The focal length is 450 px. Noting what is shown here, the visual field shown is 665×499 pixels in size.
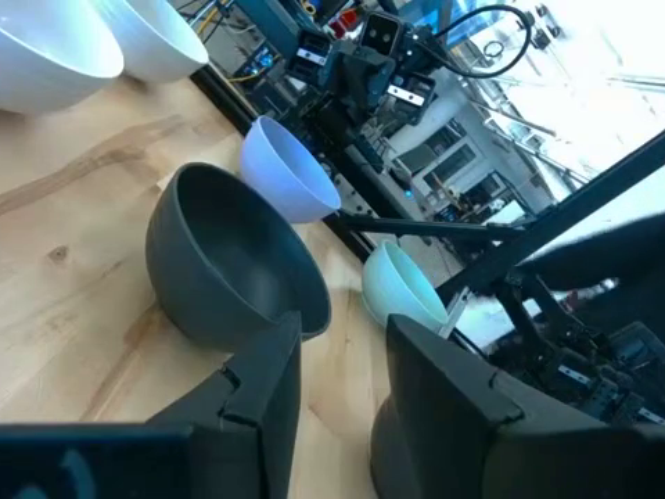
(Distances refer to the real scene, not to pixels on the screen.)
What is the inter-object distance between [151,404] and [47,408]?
55mm

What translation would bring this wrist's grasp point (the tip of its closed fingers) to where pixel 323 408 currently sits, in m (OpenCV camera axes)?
(-0.011, 0.110, 0.258)

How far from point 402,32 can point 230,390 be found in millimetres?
578

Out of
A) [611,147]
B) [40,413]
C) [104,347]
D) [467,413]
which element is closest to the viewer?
[467,413]

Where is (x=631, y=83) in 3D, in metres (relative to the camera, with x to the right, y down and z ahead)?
(2.505, -1.393, 3.921)

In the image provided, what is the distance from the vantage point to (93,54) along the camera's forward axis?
339 mm

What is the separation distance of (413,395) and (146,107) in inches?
16.48

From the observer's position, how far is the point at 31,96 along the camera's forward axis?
0.881ft

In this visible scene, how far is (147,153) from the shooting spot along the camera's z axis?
37.9cm

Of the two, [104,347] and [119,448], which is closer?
[119,448]

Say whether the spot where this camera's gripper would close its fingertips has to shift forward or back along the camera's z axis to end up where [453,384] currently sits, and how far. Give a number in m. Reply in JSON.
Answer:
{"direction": "back", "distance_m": 0.039}

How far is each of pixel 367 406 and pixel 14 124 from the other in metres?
0.36

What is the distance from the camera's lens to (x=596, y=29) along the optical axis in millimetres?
3903

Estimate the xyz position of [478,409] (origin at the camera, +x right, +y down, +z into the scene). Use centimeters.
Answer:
(2.0, 2.2, 6.3)

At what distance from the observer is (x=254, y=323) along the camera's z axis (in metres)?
0.26

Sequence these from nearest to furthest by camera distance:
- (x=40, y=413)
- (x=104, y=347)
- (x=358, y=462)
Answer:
1. (x=40, y=413)
2. (x=104, y=347)
3. (x=358, y=462)

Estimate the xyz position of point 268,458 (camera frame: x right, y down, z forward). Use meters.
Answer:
(-0.009, 0.029, 0.062)

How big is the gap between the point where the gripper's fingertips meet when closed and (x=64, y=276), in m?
0.21

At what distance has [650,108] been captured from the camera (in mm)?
3921

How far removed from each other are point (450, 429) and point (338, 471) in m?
0.30

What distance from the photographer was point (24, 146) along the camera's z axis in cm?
27.4

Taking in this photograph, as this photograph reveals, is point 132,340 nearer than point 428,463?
No

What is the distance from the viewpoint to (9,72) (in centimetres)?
25.0

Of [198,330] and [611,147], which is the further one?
[611,147]

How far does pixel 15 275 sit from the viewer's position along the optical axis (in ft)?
0.73

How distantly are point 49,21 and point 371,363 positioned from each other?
1.406ft

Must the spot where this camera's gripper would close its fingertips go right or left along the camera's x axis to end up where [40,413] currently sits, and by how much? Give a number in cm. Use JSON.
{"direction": "left", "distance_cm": 13.6}
